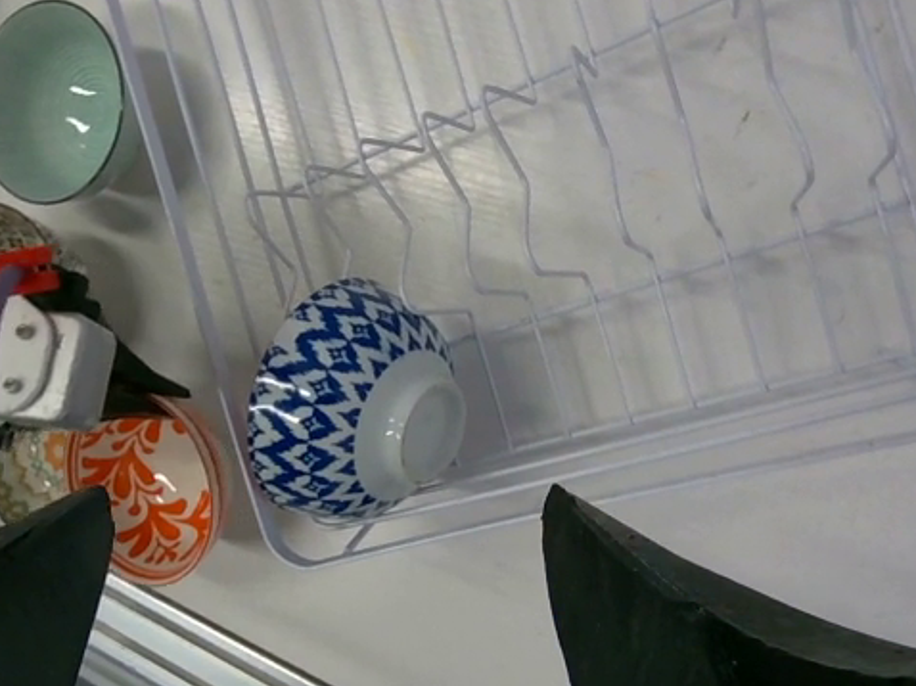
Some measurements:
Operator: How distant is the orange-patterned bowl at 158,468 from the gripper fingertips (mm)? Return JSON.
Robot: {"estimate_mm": 329}
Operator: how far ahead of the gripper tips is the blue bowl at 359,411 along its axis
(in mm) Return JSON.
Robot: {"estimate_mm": 117}
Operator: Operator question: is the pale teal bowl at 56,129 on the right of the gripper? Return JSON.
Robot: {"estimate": false}
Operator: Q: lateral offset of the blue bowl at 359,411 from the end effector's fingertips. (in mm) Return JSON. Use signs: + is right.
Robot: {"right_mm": 8}
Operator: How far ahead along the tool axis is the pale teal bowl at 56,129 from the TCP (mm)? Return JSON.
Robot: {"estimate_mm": 358}
